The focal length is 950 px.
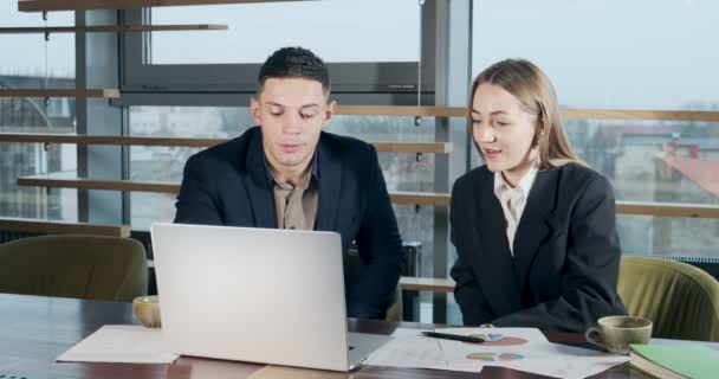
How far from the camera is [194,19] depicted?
400 centimetres

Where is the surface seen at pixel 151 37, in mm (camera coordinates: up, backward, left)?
(656, -4105, 896)

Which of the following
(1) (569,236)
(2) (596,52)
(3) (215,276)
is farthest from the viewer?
(2) (596,52)

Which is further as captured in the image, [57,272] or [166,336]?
[57,272]

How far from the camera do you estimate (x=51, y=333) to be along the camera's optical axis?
189 cm

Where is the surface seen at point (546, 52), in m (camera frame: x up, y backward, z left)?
(0.51, -3.56, -0.70)

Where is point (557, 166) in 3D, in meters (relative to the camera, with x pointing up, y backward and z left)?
(0.06, -2.28, -0.47)

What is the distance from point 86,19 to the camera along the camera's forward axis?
3.96m

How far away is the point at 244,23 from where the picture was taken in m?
3.89

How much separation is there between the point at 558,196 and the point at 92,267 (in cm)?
130

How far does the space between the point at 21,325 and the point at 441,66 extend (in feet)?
6.60

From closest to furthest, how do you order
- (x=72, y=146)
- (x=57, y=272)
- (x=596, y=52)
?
1. (x=57, y=272)
2. (x=596, y=52)
3. (x=72, y=146)

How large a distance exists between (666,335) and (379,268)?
0.71 metres

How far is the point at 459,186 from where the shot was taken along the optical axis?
8.01 ft

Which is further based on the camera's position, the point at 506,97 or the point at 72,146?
the point at 72,146

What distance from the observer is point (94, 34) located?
4.05 m

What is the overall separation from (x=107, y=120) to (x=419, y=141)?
1.45 meters

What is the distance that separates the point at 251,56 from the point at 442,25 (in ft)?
2.77

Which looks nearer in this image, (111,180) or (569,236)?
(569,236)

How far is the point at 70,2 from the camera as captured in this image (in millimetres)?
3701

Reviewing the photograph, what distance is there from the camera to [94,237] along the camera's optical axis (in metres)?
2.69

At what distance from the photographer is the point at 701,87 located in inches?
134

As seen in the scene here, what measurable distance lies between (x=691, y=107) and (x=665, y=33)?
28 cm
